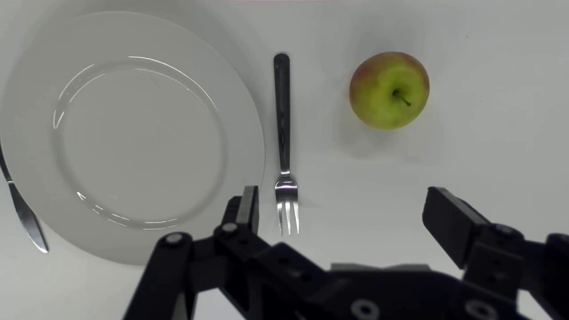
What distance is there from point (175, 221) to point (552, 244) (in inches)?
12.30

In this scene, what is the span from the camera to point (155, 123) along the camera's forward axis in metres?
0.31

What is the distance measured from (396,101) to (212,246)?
0.672ft

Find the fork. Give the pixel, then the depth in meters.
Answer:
(284,142), 0.319 meters

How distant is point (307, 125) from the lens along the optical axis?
32.0 centimetres

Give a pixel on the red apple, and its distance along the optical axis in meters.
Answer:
(380, 100), 0.255 meters

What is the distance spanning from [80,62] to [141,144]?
0.301 ft

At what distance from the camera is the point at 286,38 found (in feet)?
0.98

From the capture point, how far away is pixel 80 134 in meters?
0.31

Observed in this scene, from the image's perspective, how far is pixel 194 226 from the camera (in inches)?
13.05

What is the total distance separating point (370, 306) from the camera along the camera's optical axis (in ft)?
0.23

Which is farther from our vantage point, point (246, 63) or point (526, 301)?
point (526, 301)

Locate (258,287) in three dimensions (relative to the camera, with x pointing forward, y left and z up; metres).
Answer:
(0.092, 0.007, -0.039)

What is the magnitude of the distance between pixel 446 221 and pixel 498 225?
0.082ft

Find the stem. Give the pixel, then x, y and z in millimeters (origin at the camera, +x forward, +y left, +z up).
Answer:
[398, 95], at (255, -99, 54)

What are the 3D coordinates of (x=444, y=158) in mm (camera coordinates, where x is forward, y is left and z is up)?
(330, -179, 1)

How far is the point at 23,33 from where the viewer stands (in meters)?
0.29

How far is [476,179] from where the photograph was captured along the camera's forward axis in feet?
1.10

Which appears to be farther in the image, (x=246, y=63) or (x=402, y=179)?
(x=402, y=179)
